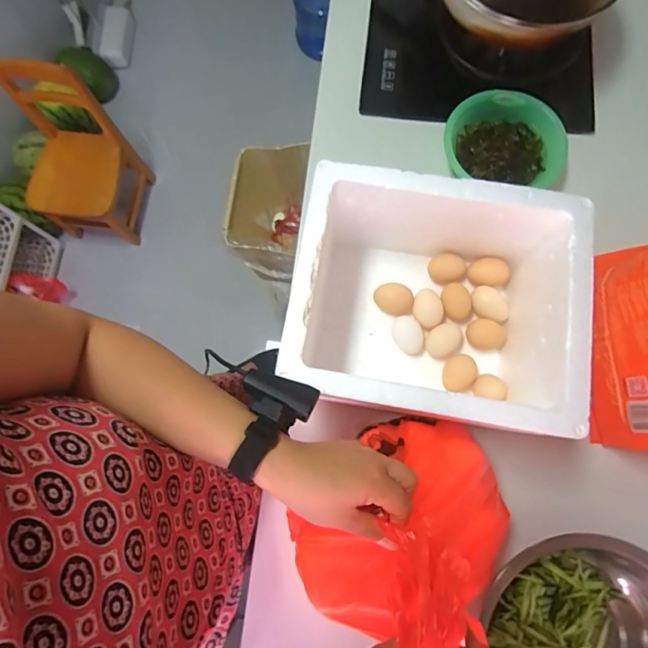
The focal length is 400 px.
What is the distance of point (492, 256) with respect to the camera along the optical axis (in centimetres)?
58.1

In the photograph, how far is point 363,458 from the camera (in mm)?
352

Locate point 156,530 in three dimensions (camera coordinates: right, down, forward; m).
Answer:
(-0.133, 0.164, 0.315)

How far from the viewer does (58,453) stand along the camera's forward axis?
0.855ft

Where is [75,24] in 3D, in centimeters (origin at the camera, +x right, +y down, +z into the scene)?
(-108.8, -131.1, 173.8)

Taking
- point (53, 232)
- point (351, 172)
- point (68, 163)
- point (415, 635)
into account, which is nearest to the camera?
point (415, 635)

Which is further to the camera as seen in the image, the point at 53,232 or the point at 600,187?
the point at 53,232

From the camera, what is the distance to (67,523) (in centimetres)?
24.5

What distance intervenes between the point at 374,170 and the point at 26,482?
42.6 centimetres

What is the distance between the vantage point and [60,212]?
4.587 ft

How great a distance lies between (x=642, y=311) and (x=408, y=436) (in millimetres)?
340

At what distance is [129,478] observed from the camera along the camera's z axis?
0.955 ft

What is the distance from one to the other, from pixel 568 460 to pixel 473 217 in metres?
0.411

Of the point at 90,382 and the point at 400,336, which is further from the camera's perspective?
the point at 400,336

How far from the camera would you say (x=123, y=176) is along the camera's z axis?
5.388ft

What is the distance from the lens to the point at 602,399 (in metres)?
0.545

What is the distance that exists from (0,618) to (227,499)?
0.259 m

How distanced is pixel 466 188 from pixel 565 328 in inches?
7.47

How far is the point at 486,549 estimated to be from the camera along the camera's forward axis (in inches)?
17.08

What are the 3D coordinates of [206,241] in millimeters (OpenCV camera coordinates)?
(-494, -350, 1675)

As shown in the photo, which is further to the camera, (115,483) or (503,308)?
(503,308)

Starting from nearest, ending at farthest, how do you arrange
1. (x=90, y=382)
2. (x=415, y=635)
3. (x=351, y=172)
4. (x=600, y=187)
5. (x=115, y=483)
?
(x=415, y=635) < (x=115, y=483) < (x=90, y=382) < (x=351, y=172) < (x=600, y=187)

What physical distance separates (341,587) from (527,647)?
0.286m
